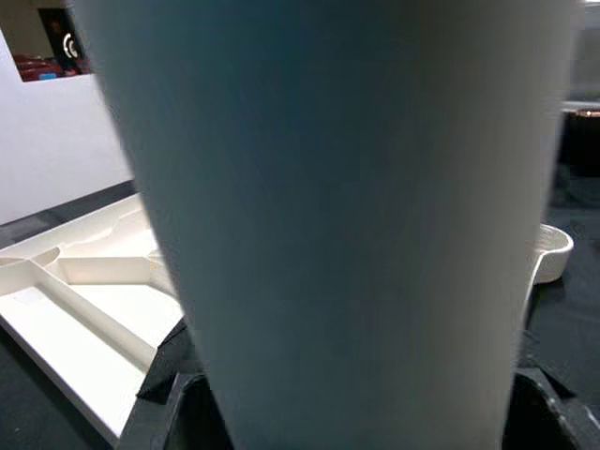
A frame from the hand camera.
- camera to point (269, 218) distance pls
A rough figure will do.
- I'd estimate 5 cm.
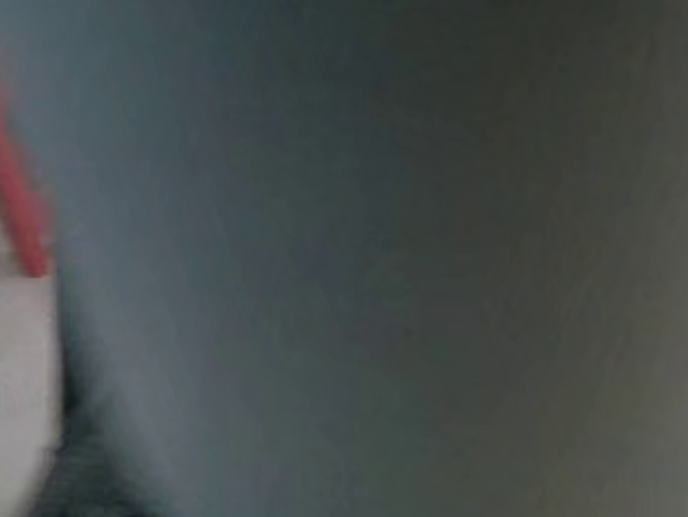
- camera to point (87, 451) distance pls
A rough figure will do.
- I'd estimate 7 cm.
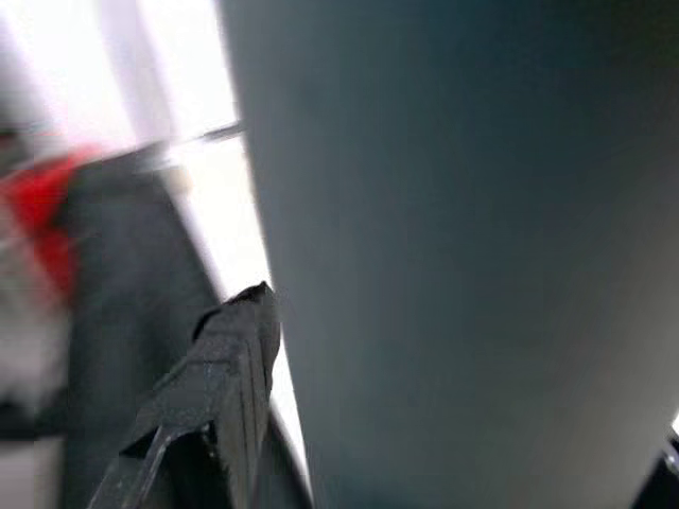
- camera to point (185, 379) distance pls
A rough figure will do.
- I'd estimate 7 cm.
